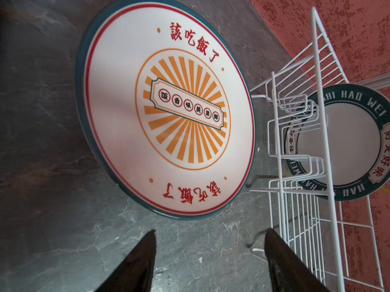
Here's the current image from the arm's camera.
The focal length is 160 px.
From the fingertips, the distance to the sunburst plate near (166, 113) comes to 11.2 cm.
